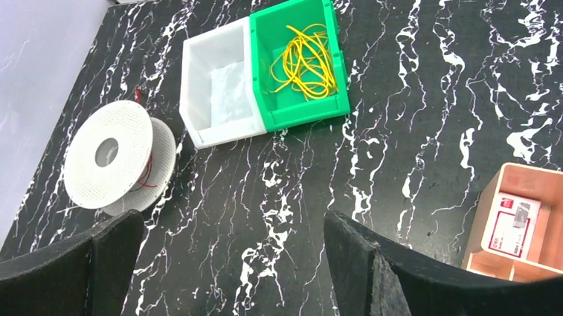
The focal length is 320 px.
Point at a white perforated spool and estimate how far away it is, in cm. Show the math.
Pixel: (97, 184)
Edge pixels: (77, 205), (138, 104)
Apparent size = √((138 - 77)² + (205 - 104)²) = 118 px
Real size ≈ 19.7 cm
Depth = focal length × real size / apparent size = 320 × 19.7 / 118 = 53.4 cm
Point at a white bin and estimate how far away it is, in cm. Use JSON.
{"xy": [216, 53], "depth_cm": 55.6}
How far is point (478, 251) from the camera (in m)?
0.294
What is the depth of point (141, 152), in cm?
51.3
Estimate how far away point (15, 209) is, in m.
0.716
